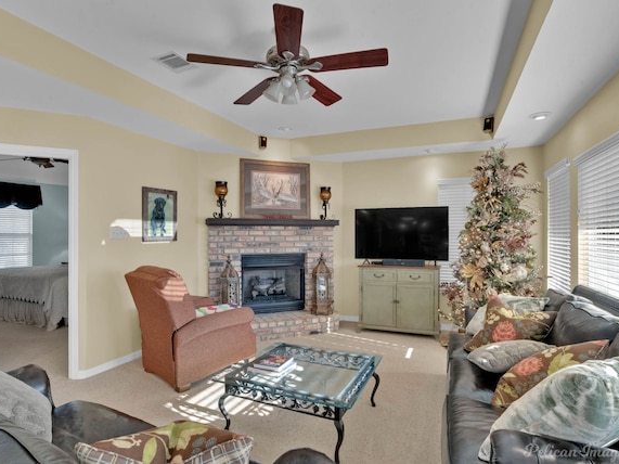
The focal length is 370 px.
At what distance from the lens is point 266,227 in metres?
5.20

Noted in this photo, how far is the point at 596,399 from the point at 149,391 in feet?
10.1

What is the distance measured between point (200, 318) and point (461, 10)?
3001mm

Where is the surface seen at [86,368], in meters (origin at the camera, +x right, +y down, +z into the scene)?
(-2.13, 1.30, 3.41)

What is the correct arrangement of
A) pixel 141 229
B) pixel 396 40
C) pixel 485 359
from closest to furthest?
1. pixel 485 359
2. pixel 396 40
3. pixel 141 229

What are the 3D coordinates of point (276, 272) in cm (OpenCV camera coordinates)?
(-50, 62, 555)

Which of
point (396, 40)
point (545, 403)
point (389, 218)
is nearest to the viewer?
point (545, 403)

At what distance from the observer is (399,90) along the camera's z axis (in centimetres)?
354

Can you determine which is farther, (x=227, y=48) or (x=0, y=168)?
(x=0, y=168)

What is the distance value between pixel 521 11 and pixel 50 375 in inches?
187

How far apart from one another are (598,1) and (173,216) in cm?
420

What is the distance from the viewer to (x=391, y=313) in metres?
4.95

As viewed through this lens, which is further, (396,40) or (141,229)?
(141,229)

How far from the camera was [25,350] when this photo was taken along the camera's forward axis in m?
4.03

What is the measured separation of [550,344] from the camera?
2295 millimetres

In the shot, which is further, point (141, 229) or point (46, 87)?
point (141, 229)

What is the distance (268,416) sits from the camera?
2681mm

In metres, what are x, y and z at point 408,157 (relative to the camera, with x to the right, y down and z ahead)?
(1.41, -1.07, 5.30)

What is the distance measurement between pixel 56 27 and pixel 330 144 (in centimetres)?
337

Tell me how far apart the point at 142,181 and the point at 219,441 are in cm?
353

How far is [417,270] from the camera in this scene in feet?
15.9

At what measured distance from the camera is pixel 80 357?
11.1ft

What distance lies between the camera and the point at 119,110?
3.19 metres
